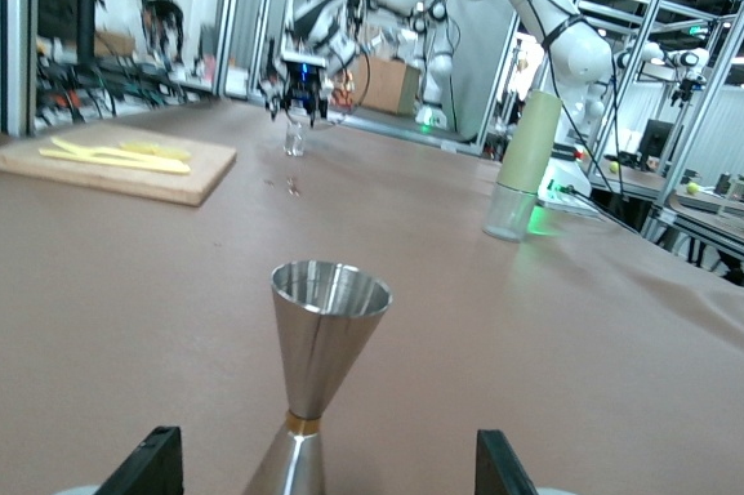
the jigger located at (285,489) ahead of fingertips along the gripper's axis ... 2 inches.
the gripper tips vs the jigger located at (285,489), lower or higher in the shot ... Higher.
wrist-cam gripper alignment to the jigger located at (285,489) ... Left: 1 inch / down: 2 inches.
